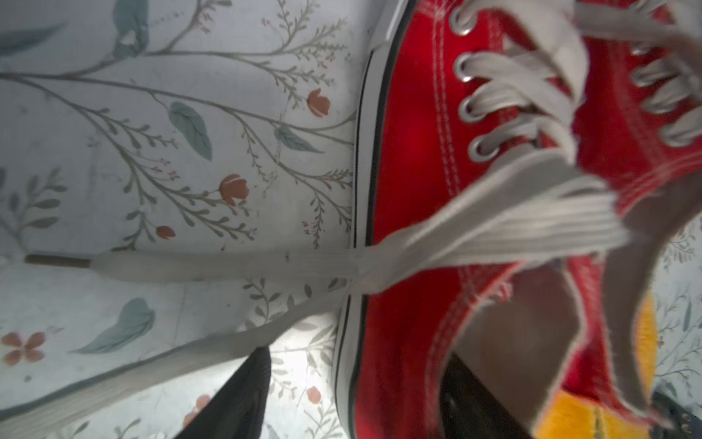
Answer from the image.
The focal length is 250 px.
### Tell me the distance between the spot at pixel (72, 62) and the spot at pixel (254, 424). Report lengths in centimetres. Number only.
13.3

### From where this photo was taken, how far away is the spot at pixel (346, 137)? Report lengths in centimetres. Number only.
12.0

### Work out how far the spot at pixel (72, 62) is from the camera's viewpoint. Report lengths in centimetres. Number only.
8.6

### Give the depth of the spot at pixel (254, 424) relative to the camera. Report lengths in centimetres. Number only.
8.2

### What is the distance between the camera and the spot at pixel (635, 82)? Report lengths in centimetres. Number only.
9.7

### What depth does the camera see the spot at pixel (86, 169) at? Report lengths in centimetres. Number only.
8.9

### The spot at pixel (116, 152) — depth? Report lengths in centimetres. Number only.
9.2

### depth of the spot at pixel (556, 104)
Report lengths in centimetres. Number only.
8.4

